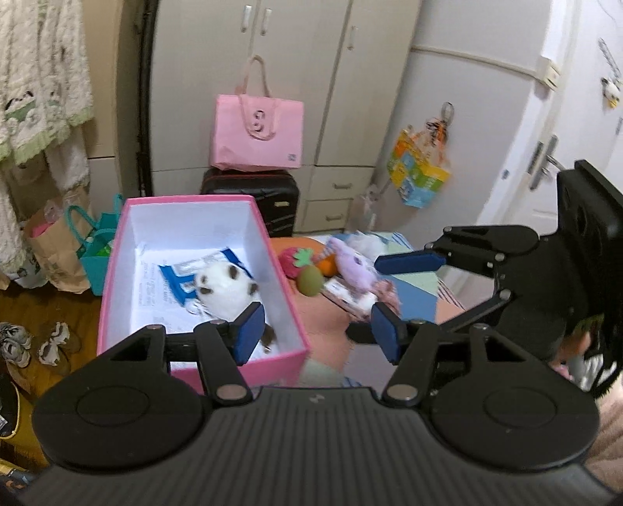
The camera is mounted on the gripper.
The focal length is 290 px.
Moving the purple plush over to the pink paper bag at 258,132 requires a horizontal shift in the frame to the left.
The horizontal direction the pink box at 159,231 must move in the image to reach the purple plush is right.
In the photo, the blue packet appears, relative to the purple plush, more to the left.
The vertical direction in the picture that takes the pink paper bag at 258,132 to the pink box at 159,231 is down.
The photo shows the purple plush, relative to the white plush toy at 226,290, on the right.
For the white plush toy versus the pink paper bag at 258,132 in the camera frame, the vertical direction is down.
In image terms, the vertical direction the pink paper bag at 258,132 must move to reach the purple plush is down.
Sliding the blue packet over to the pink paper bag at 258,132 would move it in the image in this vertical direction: up.
